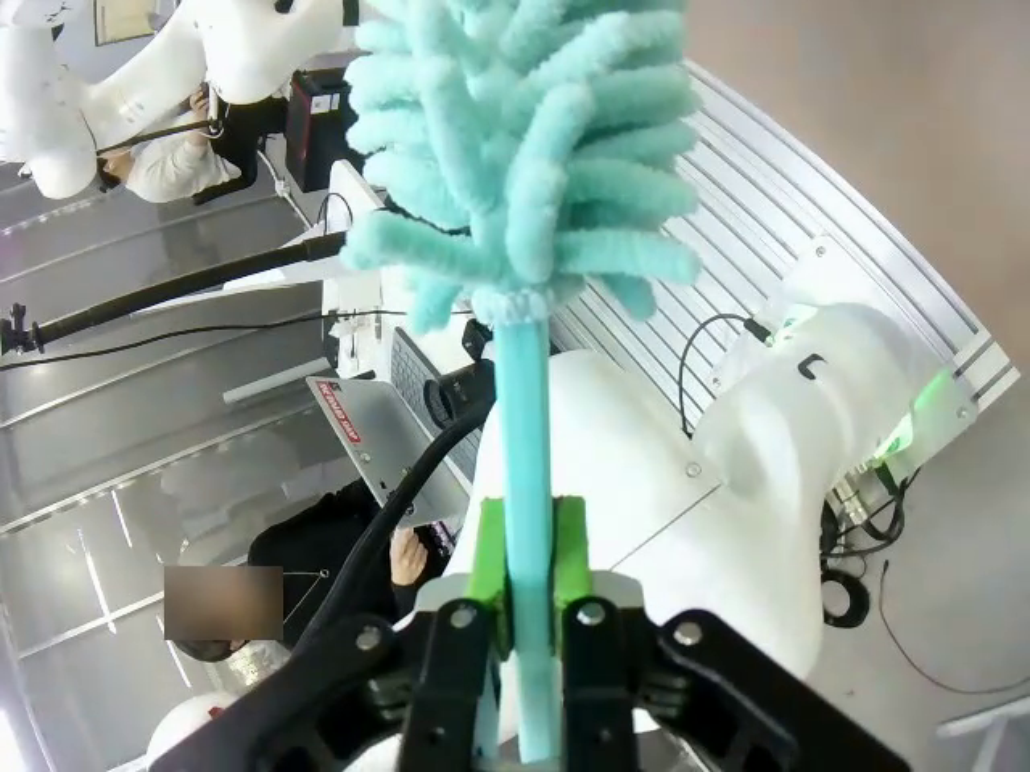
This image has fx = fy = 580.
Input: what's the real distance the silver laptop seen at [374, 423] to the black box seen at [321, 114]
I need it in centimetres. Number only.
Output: 153.3
